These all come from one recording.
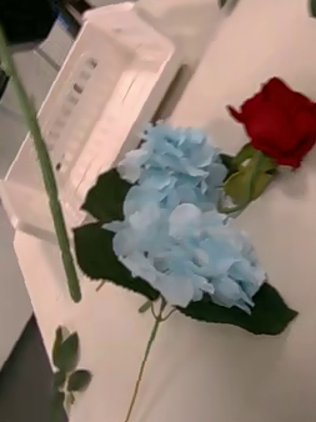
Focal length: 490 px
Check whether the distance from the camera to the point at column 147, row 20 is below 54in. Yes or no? yes
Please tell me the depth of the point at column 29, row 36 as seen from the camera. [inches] 12.3in
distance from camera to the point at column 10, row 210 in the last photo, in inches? 30.9in
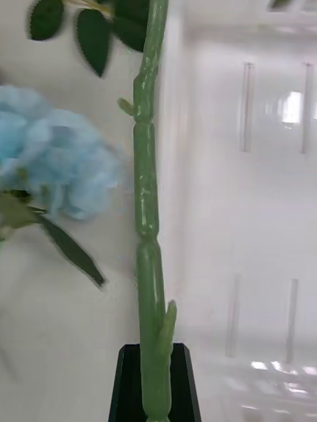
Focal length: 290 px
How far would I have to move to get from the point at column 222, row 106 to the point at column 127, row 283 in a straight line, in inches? 6.9in
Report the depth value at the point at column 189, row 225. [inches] 9.8in
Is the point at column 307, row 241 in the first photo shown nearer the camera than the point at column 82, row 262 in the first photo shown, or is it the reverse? the point at column 307, row 241 in the first photo shown
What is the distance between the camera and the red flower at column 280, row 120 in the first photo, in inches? 16.5in
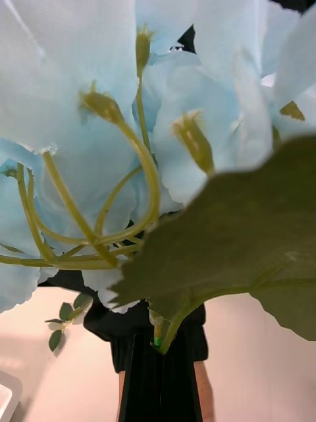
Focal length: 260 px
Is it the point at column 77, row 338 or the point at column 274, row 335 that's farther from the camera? the point at column 77, row 338
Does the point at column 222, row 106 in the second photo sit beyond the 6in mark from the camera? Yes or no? yes
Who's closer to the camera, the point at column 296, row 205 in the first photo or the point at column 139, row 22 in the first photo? the point at column 296, row 205 in the first photo
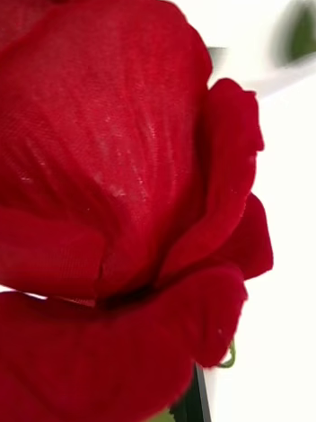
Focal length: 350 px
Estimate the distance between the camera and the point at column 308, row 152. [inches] 12.1in
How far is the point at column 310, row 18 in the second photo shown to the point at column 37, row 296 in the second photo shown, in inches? 13.1in
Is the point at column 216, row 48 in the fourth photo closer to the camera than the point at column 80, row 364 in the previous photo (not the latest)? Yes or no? yes
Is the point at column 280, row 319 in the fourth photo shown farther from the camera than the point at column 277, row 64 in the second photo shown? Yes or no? yes
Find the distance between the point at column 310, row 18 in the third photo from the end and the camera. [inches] 9.0in
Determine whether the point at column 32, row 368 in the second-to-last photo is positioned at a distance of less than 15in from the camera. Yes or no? no
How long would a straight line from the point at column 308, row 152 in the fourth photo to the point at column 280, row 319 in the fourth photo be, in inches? 5.8in
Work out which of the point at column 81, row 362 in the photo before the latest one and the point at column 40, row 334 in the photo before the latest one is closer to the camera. the point at column 81, row 362 in the photo before the latest one
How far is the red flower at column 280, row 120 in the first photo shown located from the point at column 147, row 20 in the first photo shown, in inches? 14.5in
